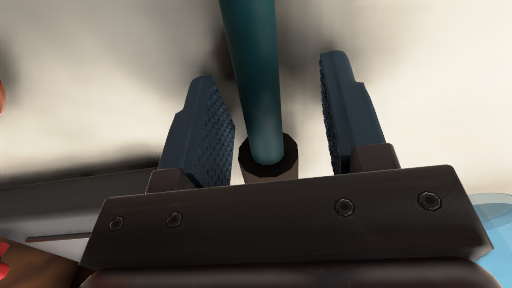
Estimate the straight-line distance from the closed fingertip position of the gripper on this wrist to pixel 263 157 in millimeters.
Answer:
31

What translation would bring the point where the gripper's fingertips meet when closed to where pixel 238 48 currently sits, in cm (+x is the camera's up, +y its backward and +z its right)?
(0.9, 4.0, -1.4)

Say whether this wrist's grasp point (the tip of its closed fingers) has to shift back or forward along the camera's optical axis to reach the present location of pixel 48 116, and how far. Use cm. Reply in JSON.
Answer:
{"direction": "forward", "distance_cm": 2.2}

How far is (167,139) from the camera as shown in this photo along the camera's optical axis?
3.91 inches

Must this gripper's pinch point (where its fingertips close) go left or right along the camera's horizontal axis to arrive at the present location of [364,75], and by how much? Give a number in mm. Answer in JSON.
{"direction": "right", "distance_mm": 43}

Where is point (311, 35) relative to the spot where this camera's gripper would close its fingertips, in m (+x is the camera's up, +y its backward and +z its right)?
(0.021, 0.021, 0.015)

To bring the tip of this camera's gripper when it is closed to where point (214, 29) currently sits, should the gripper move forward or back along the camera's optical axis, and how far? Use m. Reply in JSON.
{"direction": "back", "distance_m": 0.022}

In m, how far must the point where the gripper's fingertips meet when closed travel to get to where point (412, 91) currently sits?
0.070

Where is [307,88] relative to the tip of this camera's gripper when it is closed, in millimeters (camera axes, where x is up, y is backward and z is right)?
(4, -1, 18)

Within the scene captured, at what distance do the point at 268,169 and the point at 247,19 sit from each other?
0.255 feet

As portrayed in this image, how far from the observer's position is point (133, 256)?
0.066 metres

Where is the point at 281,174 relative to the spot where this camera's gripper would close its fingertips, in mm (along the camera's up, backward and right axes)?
(-39, -6, 5)

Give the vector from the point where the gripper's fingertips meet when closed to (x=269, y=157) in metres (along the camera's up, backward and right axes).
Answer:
(-0.031, -0.006, -0.001)

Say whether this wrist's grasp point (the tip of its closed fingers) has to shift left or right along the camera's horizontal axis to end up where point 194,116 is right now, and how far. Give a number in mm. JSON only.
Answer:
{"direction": "left", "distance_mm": 32}

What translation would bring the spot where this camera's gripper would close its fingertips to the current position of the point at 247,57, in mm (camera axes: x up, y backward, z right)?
(6, 38, -11)

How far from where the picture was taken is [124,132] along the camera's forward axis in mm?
161

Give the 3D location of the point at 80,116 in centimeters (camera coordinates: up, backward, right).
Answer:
(1.6, -15.0, -10.0)

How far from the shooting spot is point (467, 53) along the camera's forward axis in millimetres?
113
